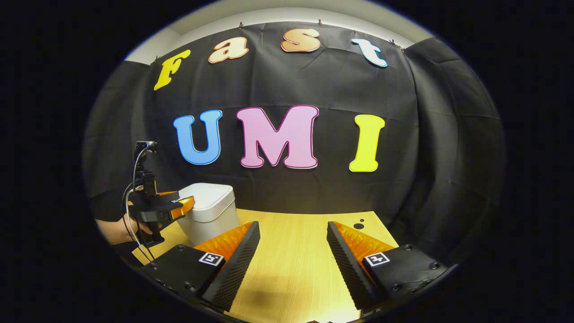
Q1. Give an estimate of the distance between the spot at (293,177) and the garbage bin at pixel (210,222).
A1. About 38.0 centimeters.

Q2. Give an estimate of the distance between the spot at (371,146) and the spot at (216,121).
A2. About 65.8 centimeters.

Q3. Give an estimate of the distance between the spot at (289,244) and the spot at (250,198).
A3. About 31.0 centimeters.

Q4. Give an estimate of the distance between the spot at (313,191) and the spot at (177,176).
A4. About 71.9 centimeters.

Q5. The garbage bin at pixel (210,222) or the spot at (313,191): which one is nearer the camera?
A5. The garbage bin at pixel (210,222).

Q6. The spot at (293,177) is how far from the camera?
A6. About 59.2 centimeters.

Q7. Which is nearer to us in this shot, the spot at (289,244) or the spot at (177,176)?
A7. The spot at (289,244).

